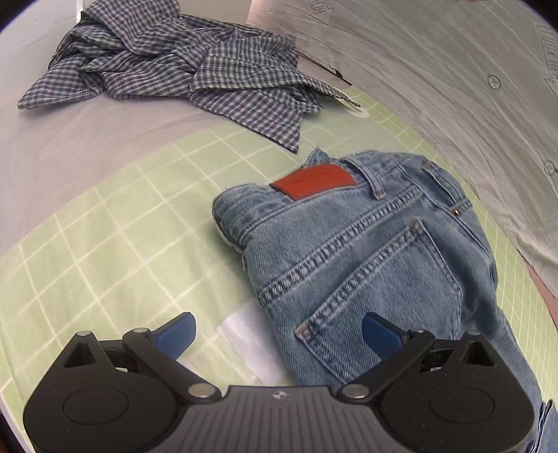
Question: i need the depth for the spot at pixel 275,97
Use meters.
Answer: 0.30 metres

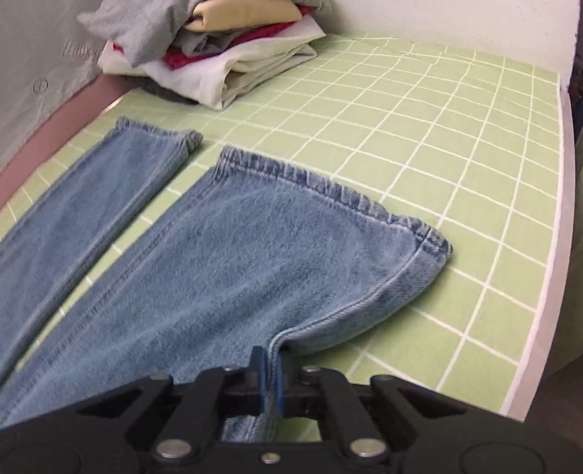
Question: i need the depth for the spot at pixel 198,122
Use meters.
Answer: 0.38 metres

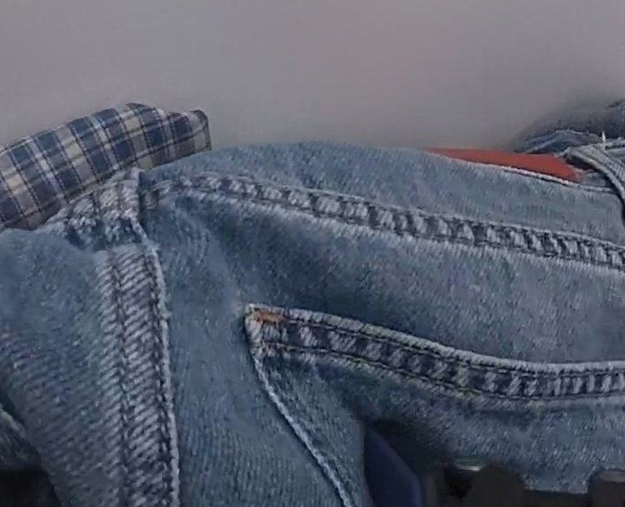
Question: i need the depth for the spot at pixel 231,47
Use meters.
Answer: 0.18 metres

